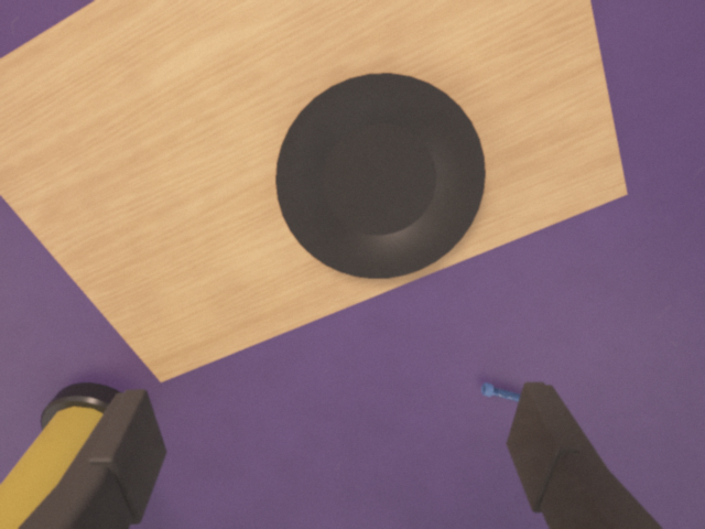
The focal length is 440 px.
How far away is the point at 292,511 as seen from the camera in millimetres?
520

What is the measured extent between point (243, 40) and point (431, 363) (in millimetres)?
316

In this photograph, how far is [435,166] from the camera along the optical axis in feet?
1.088

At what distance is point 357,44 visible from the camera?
0.978 feet

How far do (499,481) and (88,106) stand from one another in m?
0.541

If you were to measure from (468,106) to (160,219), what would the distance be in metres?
0.255

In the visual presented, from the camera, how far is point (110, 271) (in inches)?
14.70

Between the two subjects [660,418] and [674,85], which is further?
[660,418]

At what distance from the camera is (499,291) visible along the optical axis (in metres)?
0.387

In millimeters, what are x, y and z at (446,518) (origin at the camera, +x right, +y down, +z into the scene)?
(114, 307, 527)

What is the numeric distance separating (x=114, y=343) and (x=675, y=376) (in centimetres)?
54.6

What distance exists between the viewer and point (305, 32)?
29.4 cm

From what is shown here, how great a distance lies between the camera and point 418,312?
39.7 centimetres

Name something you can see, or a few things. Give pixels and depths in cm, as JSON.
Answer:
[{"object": "bolt", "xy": [499, 392], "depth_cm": 42.7}, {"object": "plate", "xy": [380, 175], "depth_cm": 33.4}]

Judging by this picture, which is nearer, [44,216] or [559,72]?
[559,72]

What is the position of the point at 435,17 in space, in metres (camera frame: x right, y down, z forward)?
(0.055, -0.165, 0.291)

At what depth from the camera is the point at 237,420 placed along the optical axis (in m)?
0.454

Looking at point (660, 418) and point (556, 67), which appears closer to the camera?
point (556, 67)
